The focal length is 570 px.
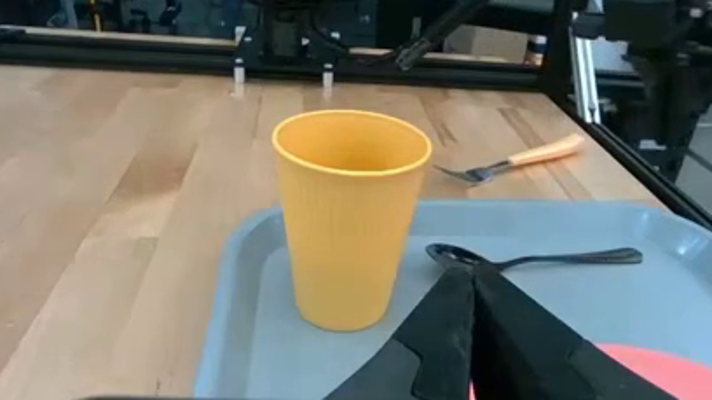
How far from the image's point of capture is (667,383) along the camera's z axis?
272 mm

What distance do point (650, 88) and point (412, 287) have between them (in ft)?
0.80

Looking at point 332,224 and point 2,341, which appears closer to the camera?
point 332,224

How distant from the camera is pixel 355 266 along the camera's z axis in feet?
0.97

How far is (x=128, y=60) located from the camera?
708 millimetres

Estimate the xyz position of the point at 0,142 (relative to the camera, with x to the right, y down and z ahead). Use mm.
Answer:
(-298, -49, 507)

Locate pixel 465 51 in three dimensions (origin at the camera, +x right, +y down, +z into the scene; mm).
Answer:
(201, -271, 1012)

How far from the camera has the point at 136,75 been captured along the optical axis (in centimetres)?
68.8

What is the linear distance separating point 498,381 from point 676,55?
0.39 metres

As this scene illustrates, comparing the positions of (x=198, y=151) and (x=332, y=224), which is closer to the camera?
(x=332, y=224)

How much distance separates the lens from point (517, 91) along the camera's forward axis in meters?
0.77

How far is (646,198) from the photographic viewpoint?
50.6 centimetres

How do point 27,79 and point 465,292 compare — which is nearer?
point 465,292

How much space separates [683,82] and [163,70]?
57.7cm

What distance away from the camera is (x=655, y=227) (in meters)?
0.42

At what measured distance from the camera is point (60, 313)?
327 mm

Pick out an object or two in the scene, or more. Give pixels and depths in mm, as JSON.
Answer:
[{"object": "cup", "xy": [353, 219], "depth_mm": 278}]

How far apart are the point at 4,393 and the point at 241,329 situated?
108 millimetres
